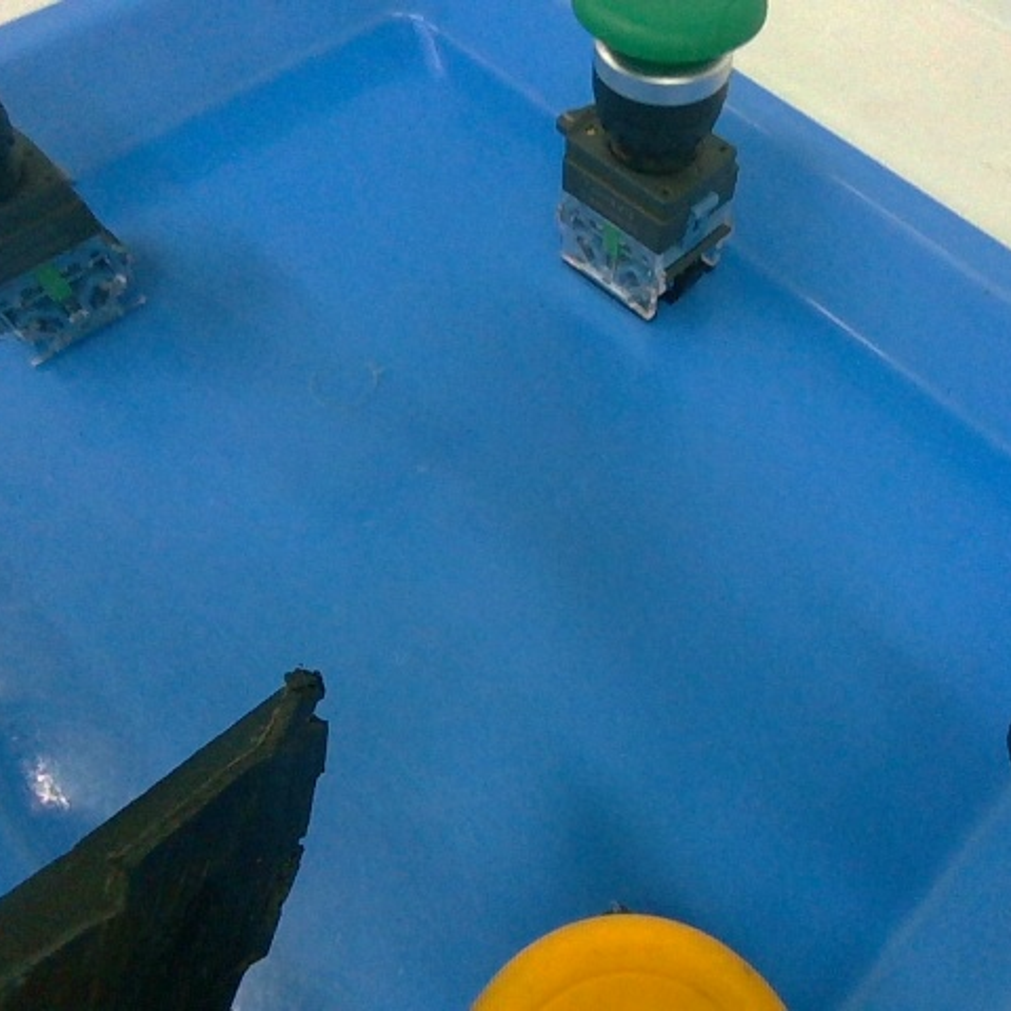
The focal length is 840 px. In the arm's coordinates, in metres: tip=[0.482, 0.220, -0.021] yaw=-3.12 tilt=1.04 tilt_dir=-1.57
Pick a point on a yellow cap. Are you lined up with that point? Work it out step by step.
Yellow cap: pixel (630, 965)
Going straight down, the gripper lands at: (621, 815)
Offset right in the picture ~ -0.005 m
Offset up in the picture ~ -0.027 m
Picture right, in the arm's axes = (cos(yaw), sin(yaw)) = (cos(-3.12), sin(-3.12)) = (-1.000, -0.022)
Picture up, in the arm's axes = (-sin(yaw), cos(yaw)) = (0.022, -1.000)
Move = offset right * picture right + offset up * picture up = -0.005 * (-1.000, -0.022) + (-0.027) * (0.022, -1.000) = (0.004, 0.027) m
Target = tip + move = (0.482, 0.220) + (0.004, 0.027) = (0.486, 0.247) m
Distance to move = sqrt(0.004**2 + 0.027**2) = 0.027 m
Lined up (within 0.02 m)? 0.027 >= 0.02, so no
